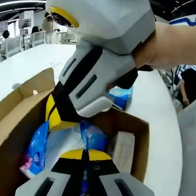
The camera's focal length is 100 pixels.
<question>I'd like the distance from the camera to the point at (70, 47).</question>
<answer>About 29.0 in</answer>
<question>Is it the point at (43, 90) or the soft blue-and-white plastic pack located at (38, 147) that's closer to the camera?</question>
<answer>The soft blue-and-white plastic pack located at (38, 147)</answer>
<question>For this image, determine the depth of the pale small carton located at (122, 150).</question>
<answer>About 4.4 in</answer>
<question>what depth is the point at (77, 62) at</question>
<answer>About 4.1 in</answer>
<question>Which is nearest the camera out of the point at (56, 26) and the point at (152, 96)?</question>
<answer>The point at (152, 96)</answer>
<question>The pale small carton located at (122, 150) and the point at (70, 47): distance?</question>
<answer>About 33.3 in</answer>
